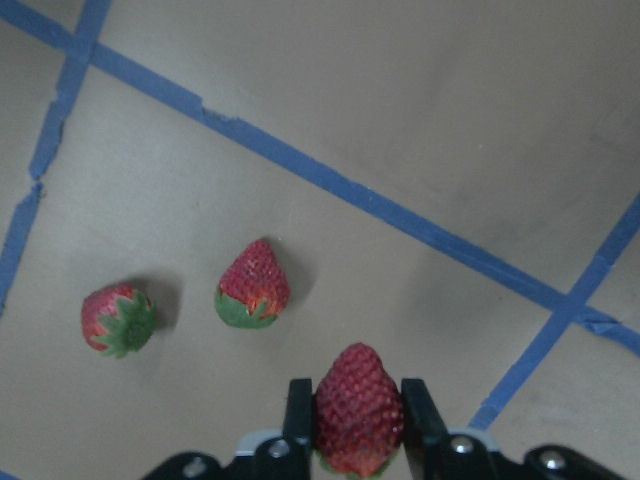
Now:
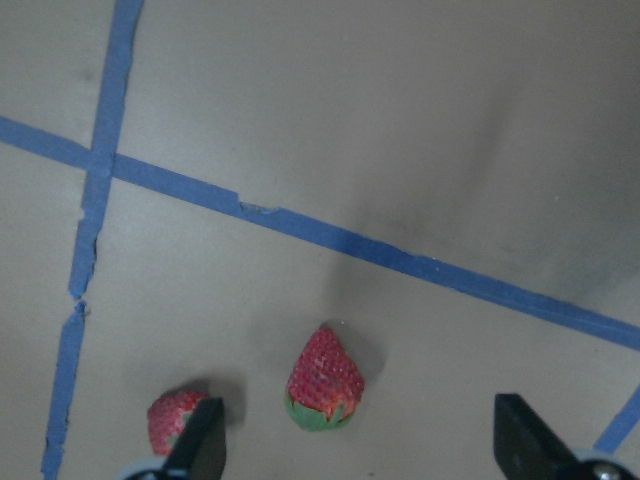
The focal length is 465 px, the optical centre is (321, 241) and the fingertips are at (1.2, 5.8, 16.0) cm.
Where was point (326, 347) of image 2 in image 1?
[260, 253]
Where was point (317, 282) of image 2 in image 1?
[262, 195]
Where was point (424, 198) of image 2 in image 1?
[367, 129]
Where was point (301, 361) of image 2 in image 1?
[235, 263]
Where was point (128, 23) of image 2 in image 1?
out of view
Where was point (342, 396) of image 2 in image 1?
[267, 294]
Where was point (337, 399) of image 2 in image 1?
[262, 296]
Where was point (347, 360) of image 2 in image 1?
[277, 268]
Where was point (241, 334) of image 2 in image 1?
[185, 238]
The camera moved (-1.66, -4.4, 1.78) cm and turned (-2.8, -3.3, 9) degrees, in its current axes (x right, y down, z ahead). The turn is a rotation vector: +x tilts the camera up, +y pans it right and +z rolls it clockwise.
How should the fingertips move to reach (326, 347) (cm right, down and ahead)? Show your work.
Match in image 1: (260, 253)
Lens distortion: small
Without the rotation = (260, 253) rotated by (2.8, 3.3, -9) degrees = (288, 238)
Parallax in y = 238 − 347 = -109 px
Pixels from centre = 238 − 241 = -3 px
Depth = (focal length × move down − pixels from centre × move ahead) ÷ parallax = (465 × (-4.4) − (-3) × 1.78) ÷ (-109) = (-2046 − (-5.34)) ÷ (-109) = -2040.66 ÷ (-109) = 18.7 cm
Right of the camera = (x − centre x) × depth ÷ focal length = (326 − 321) × 18.7 ÷ 465 = 0.2 cm
Down from the camera = (y − centre y) × depth ÷ focal length = (347 − 241) × 18.7 ÷ 465 = 4.3 cm
Offset = (right, down, depth) − fingertips = (0.2, 4.3, 18.7) − (1.2, 5.8, 16.0) = (-1.0, -1.5, 2.7) cm
If I closed now, would that point be between the fingertips? no
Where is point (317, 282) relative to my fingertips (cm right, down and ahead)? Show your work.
Match in image 1: (262, 195)
Lens distortion: small
Without the rotation = (262, 195) rotated by (2.8, 3.3, -9) degrees = (280, 180)
Parallax in y = 180 − 282 = -102 px
Pixels from centre = 180 − 241 = -61 px
Depth = (focal length × move down − pixels from centre × move ahead) ÷ parallax = (465 × (-4.4) − (-61) × 1.78) ÷ (-102) = (-2046 − (-108.58)) ÷ (-102) = -1937.42 ÷ (-102) = 19.0 cm
Right of the camera = (x − centre x) × depth ÷ focal length = (317 − 321) × 19.0 ÷ 465 = -0.2 cm
Down from the camera = (y − centre y) × depth ÷ focal length = (282 − 241) × 19.0 ÷ 465 = 1.7 cm
Offset = (right, down, depth) − fingertips = (-0.2, 1.7, 19.0) − (1.2, 5.8, 16.0) = (-1.4, -4.1, 3.0) cm
If I closed now, would that point be between the fingertips? no
